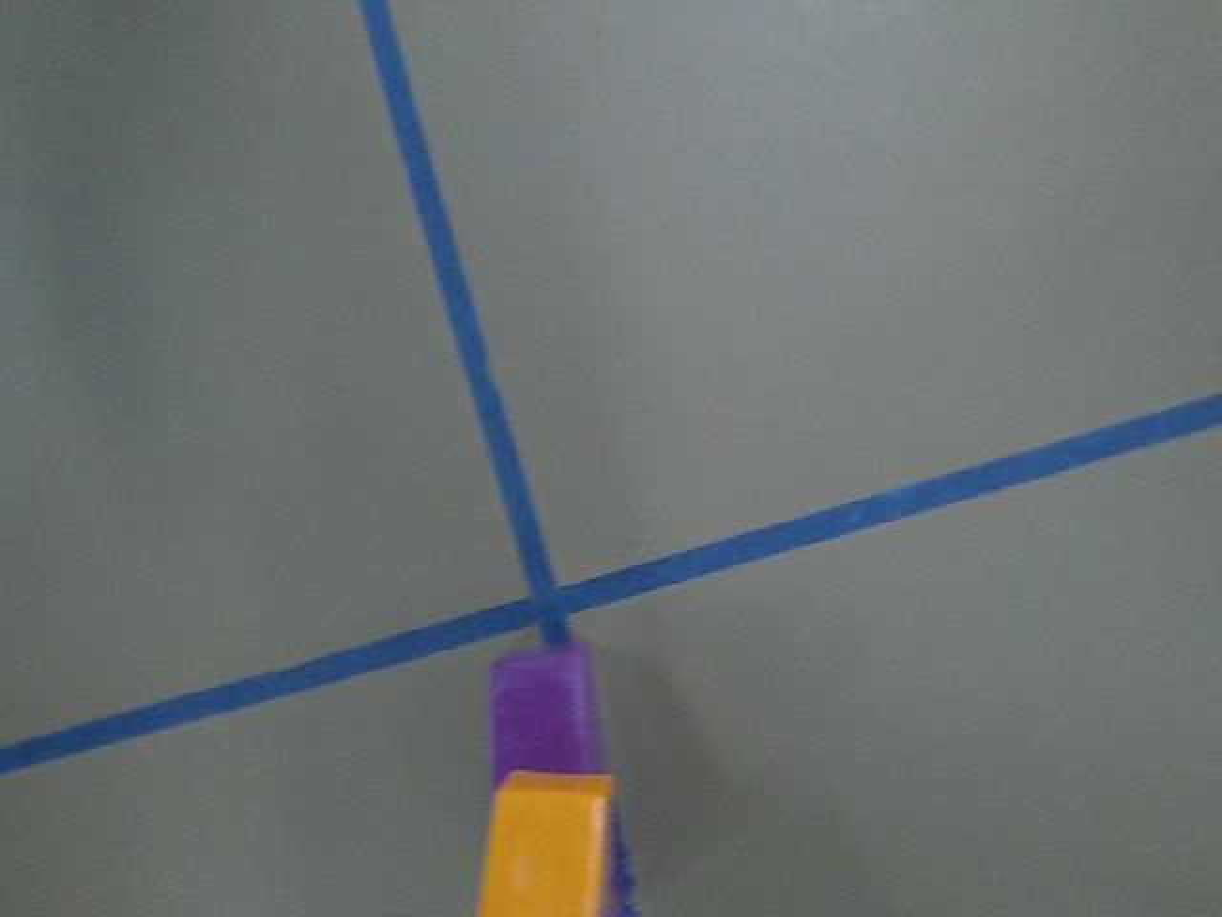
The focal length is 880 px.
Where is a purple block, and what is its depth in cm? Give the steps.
Location: (545, 707)
Edges: (493, 720), (597, 707)
Span in pixels = sqrt((597 - 493)^2 + (720 - 707)^2) = 105 px
True span: about 3.3 cm
Distance = focal length * true span / span in pixels = 880 * 3.3 / 105 = 27.7 cm
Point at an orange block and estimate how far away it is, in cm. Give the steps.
Location: (548, 835)
Edges: (489, 843), (609, 846)
Span in pixels = sqrt((609 - 489)^2 + (846 - 843)^2) = 120 px
True span: about 3.2 cm
Distance = focal length * true span / span in pixels = 880 * 3.2 / 120 = 23.5 cm
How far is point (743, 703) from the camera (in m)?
0.296
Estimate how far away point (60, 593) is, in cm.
32.4
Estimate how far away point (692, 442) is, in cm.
30.1
